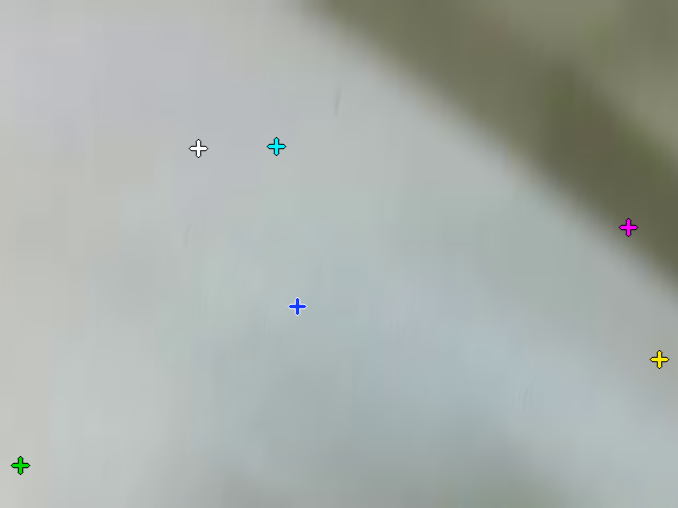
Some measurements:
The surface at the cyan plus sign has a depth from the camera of 25 centimetres.
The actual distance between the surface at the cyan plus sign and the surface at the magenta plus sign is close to 12 centimetres.
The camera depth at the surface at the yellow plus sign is 24 centimetres.
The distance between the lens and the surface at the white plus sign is 25 centimetres.
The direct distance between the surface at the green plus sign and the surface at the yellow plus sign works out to 21 centimetres.
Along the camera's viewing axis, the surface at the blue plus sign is 24 centimetres out.
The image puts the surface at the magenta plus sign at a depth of 25 centimetres.
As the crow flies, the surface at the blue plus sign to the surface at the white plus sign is 6 centimetres.
